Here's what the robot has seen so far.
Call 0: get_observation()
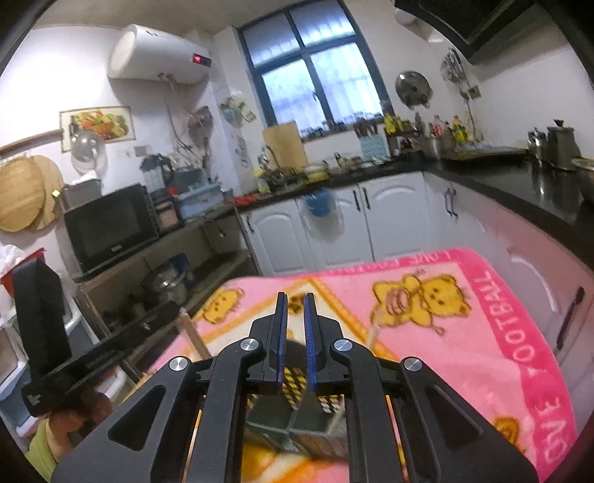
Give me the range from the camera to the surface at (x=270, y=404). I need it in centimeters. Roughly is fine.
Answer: ~21 centimeters
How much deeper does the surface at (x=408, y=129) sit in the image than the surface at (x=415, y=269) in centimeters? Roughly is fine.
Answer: ~92 centimeters
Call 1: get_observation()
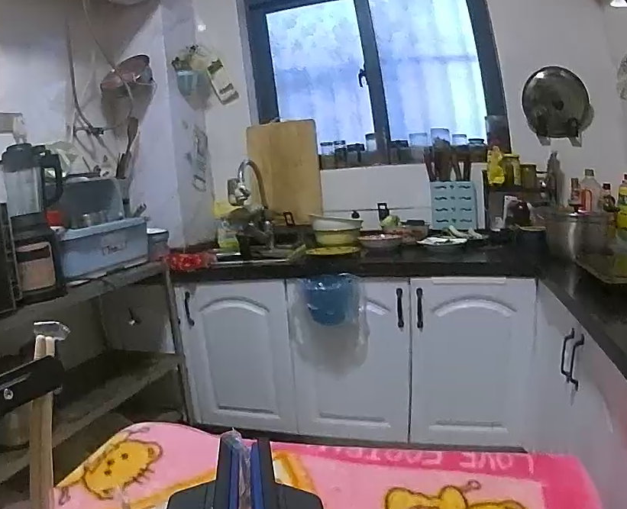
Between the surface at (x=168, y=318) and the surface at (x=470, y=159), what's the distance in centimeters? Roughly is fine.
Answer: ~138 centimeters
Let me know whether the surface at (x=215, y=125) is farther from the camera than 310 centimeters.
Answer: no
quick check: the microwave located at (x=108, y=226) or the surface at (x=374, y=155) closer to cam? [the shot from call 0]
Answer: the microwave located at (x=108, y=226)
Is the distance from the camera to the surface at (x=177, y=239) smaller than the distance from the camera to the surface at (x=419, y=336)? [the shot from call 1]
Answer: no
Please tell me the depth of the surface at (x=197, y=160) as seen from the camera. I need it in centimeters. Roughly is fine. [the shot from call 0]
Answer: ~172 centimeters
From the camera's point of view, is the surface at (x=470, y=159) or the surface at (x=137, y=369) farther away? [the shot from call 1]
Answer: the surface at (x=470, y=159)
